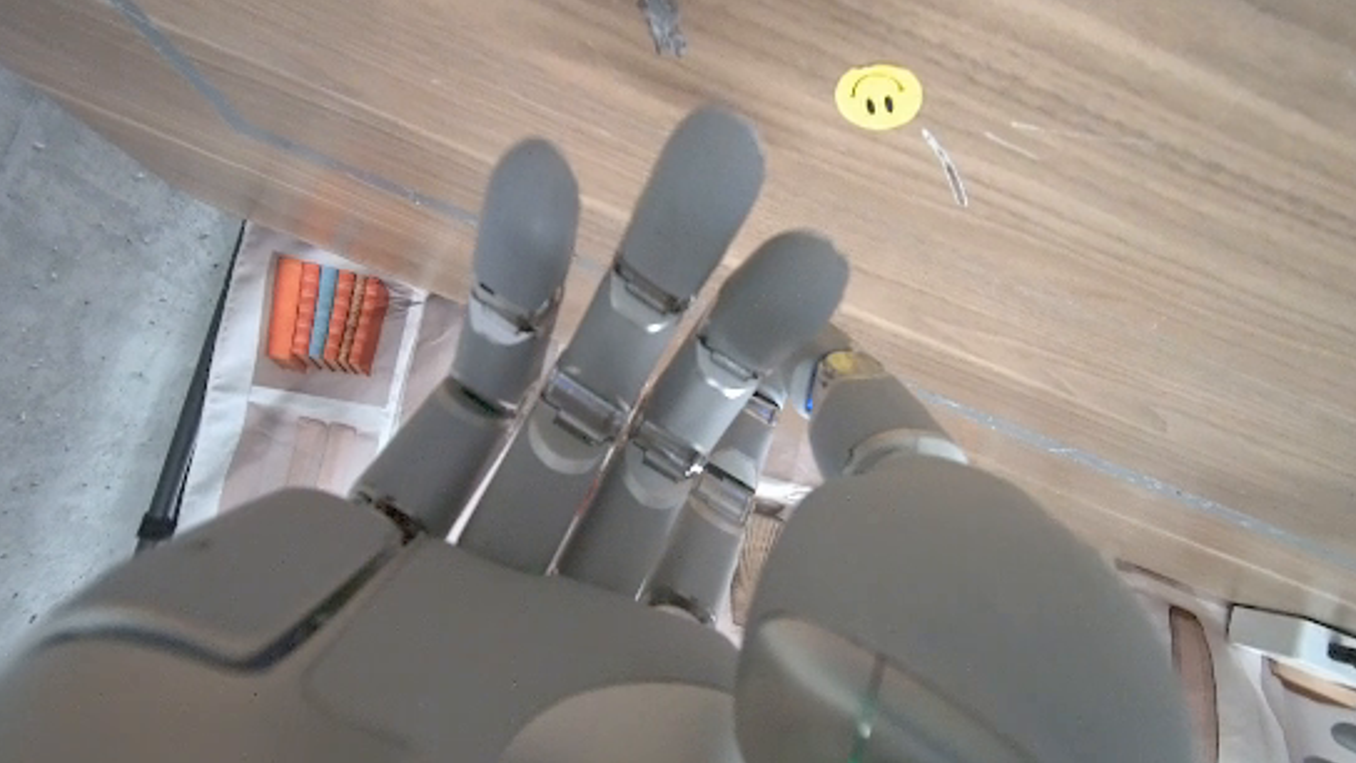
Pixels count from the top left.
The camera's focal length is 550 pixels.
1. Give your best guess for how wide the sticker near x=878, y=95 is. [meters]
0.025 m
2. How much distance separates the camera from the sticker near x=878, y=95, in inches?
6.6 in
